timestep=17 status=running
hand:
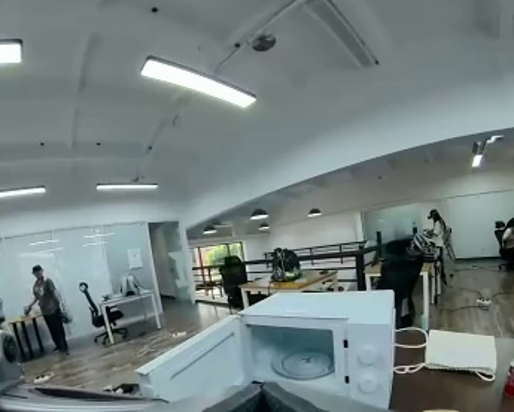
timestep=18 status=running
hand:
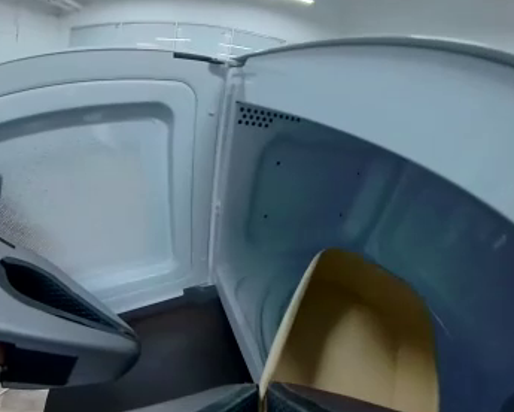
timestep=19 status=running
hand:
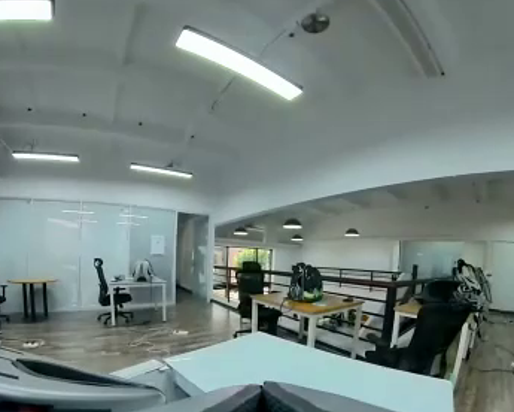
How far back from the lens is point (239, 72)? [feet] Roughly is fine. 6 ft
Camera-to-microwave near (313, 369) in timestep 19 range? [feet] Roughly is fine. 1 ft
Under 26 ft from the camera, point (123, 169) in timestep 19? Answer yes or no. yes
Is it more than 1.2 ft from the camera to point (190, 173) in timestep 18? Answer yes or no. no
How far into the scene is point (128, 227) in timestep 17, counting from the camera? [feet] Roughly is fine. 16 ft
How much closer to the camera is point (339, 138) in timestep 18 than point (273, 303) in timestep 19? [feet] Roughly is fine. 6 ft
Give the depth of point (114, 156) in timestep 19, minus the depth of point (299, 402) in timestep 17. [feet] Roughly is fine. 15 ft
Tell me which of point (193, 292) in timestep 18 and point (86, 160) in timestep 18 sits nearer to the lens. point (86, 160) in timestep 18
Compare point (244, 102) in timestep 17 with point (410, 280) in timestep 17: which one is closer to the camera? point (410, 280) in timestep 17
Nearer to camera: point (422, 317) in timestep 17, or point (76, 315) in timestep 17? point (422, 317) in timestep 17
